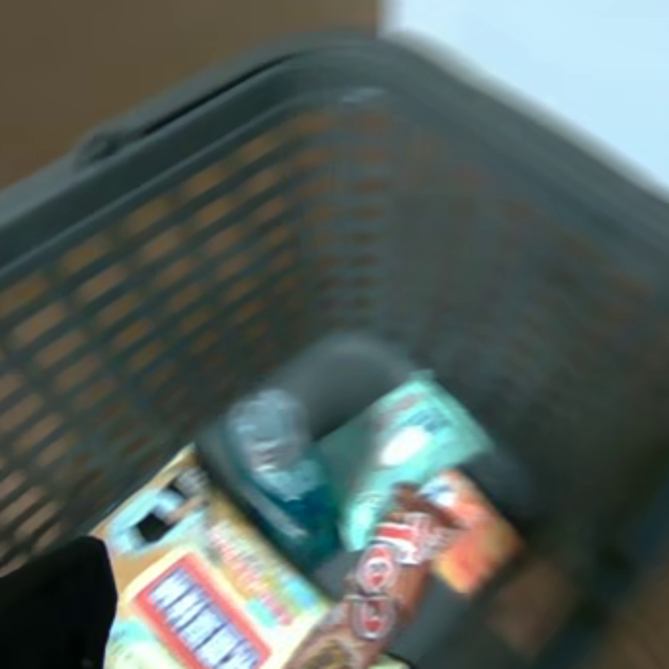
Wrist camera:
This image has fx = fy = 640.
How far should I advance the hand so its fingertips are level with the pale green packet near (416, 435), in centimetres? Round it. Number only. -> 32
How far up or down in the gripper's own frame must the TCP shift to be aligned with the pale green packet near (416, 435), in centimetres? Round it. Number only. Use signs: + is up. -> -19
